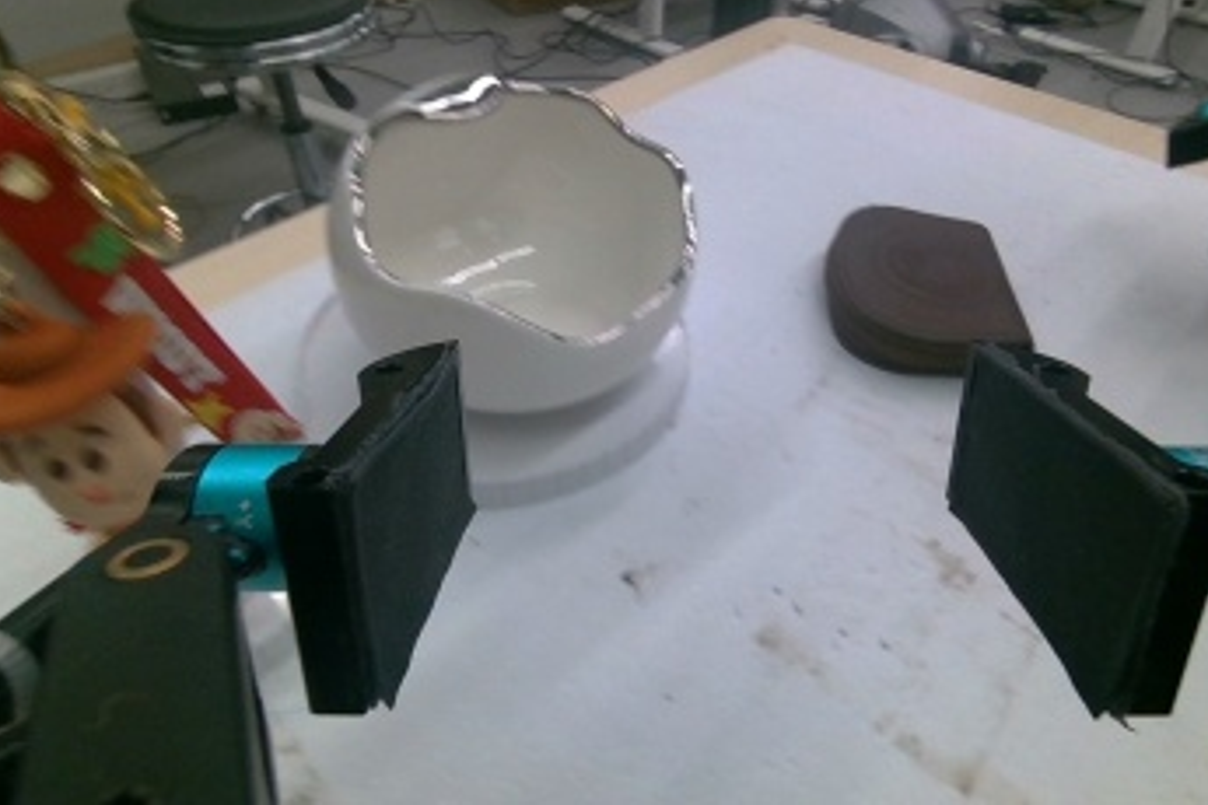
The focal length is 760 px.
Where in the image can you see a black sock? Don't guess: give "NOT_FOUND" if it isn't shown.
NOT_FOUND
Point to the white egg-shaped bowl, then give the depth in centimeters. Don't guess: give "NOT_FOUND" if it isn't shown.
(x=516, y=243), 32.6 centimetres
